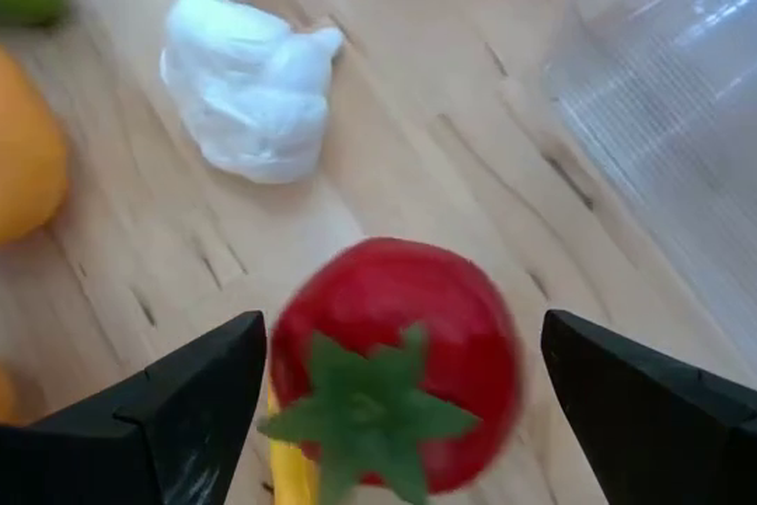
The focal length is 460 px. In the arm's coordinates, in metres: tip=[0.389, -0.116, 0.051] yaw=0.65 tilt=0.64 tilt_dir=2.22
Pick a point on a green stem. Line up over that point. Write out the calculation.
Green stem: at (391, 366)
Where the gripper would land: (406, 332)
Error right in the image ≈ -0.004 m
Error up in the image ≈ -0.009 m
Image right, in the arm's axes = (cos(yaw), sin(yaw)) = (cos(0.65), sin(0.65)) = (0.796, 0.605)
Image up, in the arm's axes = (-sin(yaw), cos(yaw)) = (-0.605, 0.796)
Move = error right × image right + error up × image up = -0.004 × (0.796, 0.605) + (-0.009) × (-0.605, 0.796) = (0.002, -0.010) m
Target = tip + move = (0.389, -0.116) + (0.002, -0.010) = (0.391, -0.126) m
Distance to move = √(0.002² + (-0.010)²) = 0.010 m
Lined up before moving (within 0.02 m)? 0.010 < 0.02, so yes
